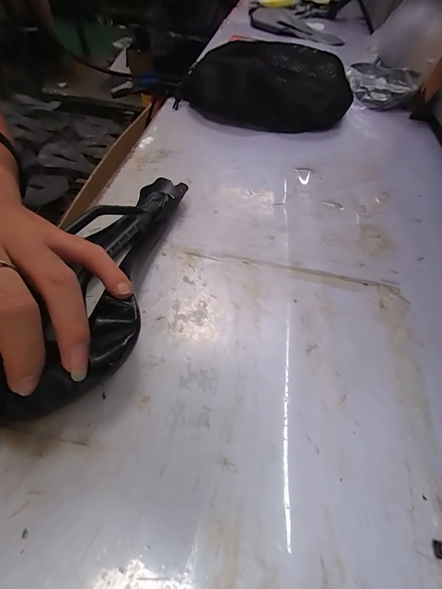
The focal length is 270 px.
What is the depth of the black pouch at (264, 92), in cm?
43.3
